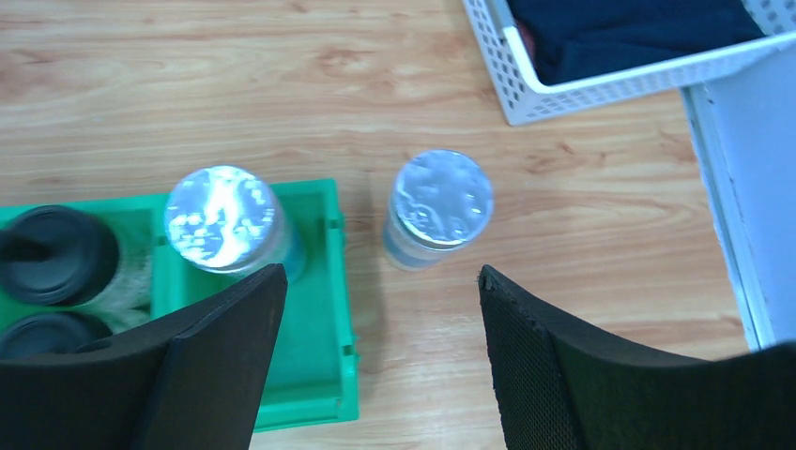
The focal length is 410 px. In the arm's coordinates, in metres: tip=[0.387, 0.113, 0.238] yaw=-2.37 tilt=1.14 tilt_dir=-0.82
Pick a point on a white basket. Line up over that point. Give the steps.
White basket: at (534, 102)
Where the gripper would land: (374, 310)
Gap right in the image ≈ 0.133 m
Gap up in the image ≈ 0.172 m
Image right, in the arm's axes = (cos(yaw), sin(yaw)) = (cos(-2.37), sin(-2.37)) = (-0.717, -0.697)
Image up, in the arm's axes = (-sin(yaw), cos(yaw)) = (0.697, -0.717)
Move = gap right * image right + gap up * image up = 0.133 * (-0.717, -0.697) + 0.172 * (0.697, -0.717) = (0.025, -0.216) m
Goal = tip + move = (0.387, 0.113) + (0.025, -0.216) = (0.412, -0.103) m
Length of the move = sqrt(0.025^2 + (-0.216)^2) = 0.217 m
Lined up already (within 0.02 m)? 0.217 >= 0.02, so no
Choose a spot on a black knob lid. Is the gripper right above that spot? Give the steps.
Black knob lid: at (62, 280)
Where the gripper would land: (374, 310)
Gap right in the image ≈ -0.188 m
Gap up in the image ≈ 0.008 m
Image right, in the arm's axes = (cos(yaw), sin(yaw)) = (cos(-2.37), sin(-2.37)) = (-0.717, -0.697)
Image up, in the arm's axes = (-sin(yaw), cos(yaw)) = (0.697, -0.717)
Move = gap right * image right + gap up * image up = -0.188 * (-0.717, -0.697) + 0.008 * (0.697, -0.717) = (0.140, 0.125) m
Goal = tip + move = (0.387, 0.113) + (0.140, 0.125) = (0.527, 0.238) m
Length of the move = sqrt(0.140^2 + 0.125^2) = 0.188 m
Lined up (within 0.02 m)? 0.188 >= 0.02, so no
